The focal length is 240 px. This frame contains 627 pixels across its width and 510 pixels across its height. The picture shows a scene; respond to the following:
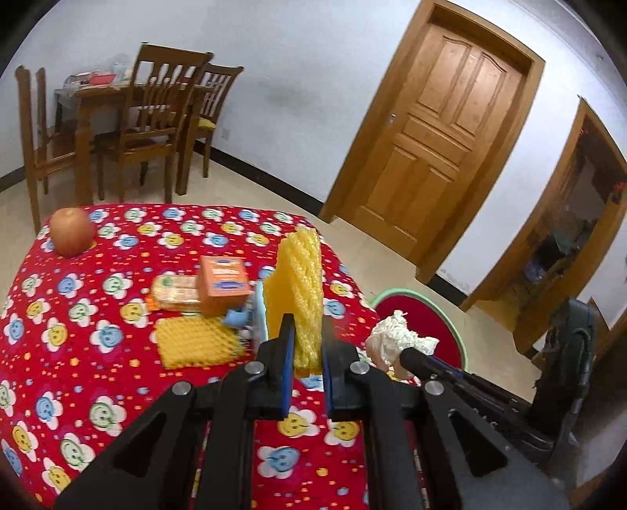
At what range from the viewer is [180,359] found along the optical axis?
0.185m

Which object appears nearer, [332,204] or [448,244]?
[448,244]

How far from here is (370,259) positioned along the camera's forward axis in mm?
1674

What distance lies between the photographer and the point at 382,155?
5.386 feet

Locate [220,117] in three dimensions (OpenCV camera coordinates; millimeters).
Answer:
(-838, -1313, 1835)

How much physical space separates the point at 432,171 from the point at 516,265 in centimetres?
131.5

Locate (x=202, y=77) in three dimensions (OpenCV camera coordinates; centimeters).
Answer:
(-87.4, -147.3, 138.8)

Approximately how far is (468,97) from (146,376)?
2062 mm

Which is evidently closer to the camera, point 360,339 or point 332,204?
point 360,339

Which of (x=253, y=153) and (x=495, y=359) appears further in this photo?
(x=253, y=153)

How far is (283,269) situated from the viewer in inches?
5.19

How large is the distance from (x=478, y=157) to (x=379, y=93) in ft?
2.753

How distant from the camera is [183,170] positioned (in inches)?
52.12

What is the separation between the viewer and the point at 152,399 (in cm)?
15.5

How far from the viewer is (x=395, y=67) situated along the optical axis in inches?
44.73

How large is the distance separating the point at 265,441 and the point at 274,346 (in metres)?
0.153

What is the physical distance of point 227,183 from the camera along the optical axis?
1.777m

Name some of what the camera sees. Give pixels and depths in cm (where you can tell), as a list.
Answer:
- yellow foam net sleeve (298, 283)
- bin (454, 336): 43.9 cm
- orange carton (223, 285): 22.1 cm
- apple (73, 232)
